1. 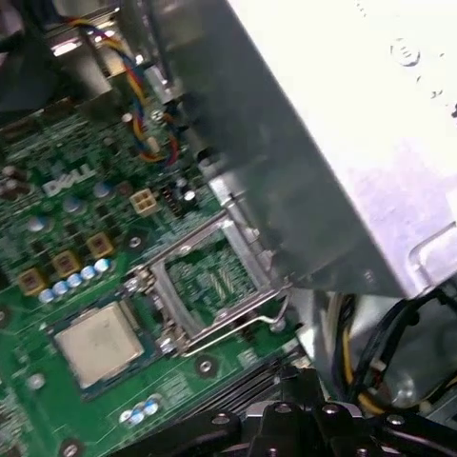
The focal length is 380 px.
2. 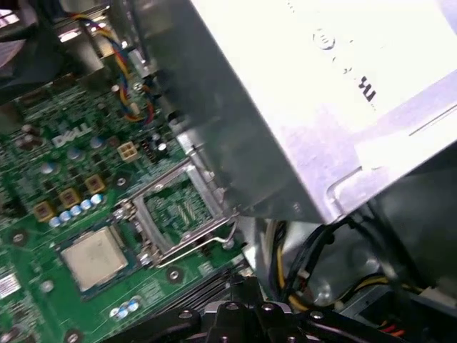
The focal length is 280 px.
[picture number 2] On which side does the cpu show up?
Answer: Left.
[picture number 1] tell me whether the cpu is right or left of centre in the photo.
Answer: Left.
